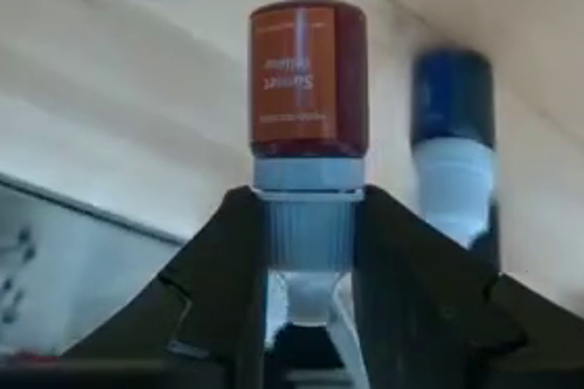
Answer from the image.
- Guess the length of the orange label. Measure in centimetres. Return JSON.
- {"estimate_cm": 1.9}
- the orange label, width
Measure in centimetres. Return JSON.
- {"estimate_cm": 1.2}
